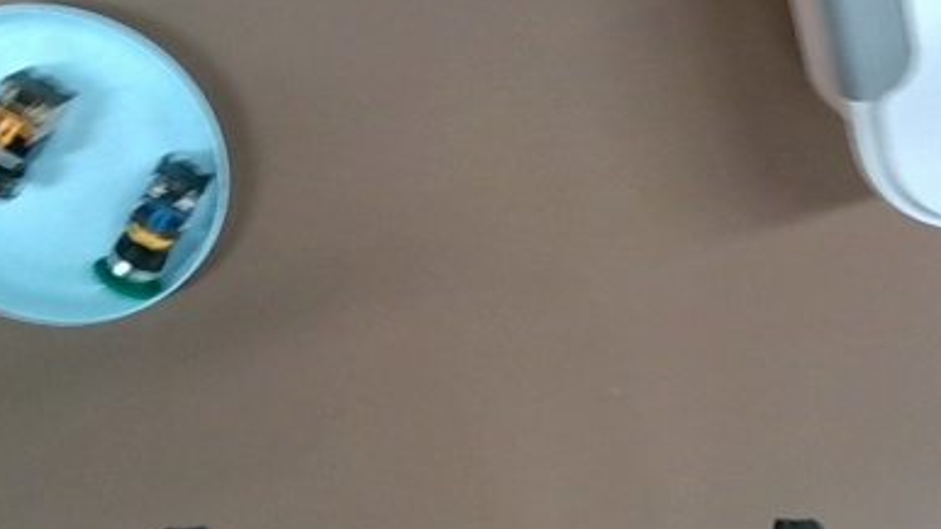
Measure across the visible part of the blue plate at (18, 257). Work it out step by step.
Real size: about 18.4 cm
Opposite edges: (47, 6), (47, 323)
Size in pixels = 323 - 6 = 317 px
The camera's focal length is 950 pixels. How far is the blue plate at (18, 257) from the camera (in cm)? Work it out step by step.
Distance = focal length * real size / size in pixels = 950 * 18.4 / 317 = 55.1 cm
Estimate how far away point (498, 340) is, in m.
0.608
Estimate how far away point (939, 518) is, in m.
0.699
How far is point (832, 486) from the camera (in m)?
0.678
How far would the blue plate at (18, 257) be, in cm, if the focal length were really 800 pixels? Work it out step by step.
Distance = focal length * real size / size in pixels = 800 * 18.4 / 317 = 46.4 cm
